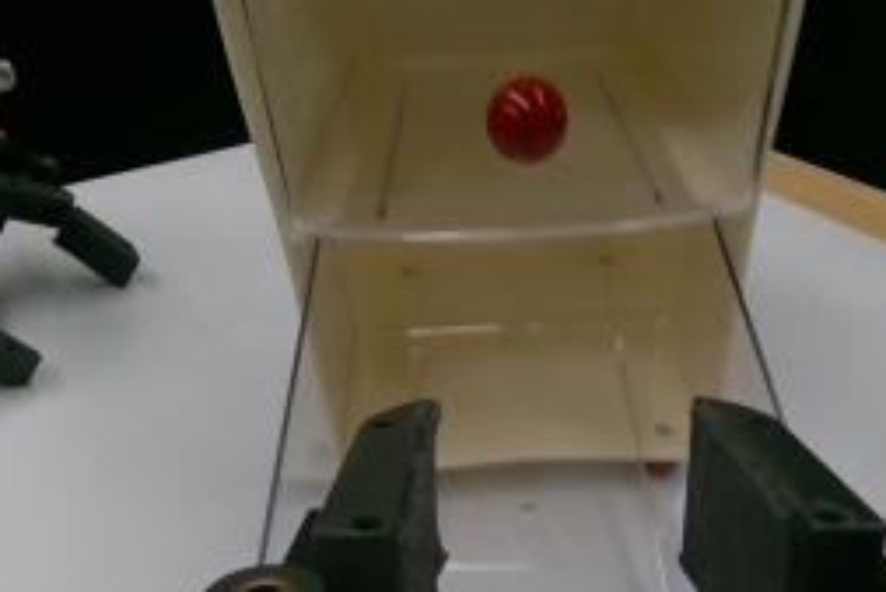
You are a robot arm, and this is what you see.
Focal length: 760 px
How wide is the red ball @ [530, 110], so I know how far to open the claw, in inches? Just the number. 0.6
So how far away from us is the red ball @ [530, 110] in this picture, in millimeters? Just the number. 155
